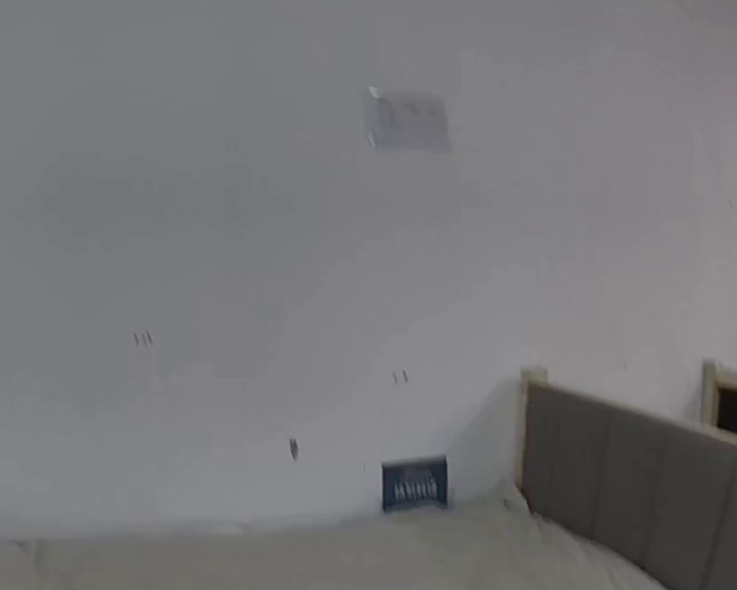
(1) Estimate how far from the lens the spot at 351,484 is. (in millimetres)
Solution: 1163
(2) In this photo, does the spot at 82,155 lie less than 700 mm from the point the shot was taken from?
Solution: no
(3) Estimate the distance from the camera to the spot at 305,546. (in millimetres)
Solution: 944
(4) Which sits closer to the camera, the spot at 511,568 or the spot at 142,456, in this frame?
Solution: spot at 511,568
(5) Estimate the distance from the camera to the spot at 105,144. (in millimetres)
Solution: 1046
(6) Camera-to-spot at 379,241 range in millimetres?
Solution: 1215
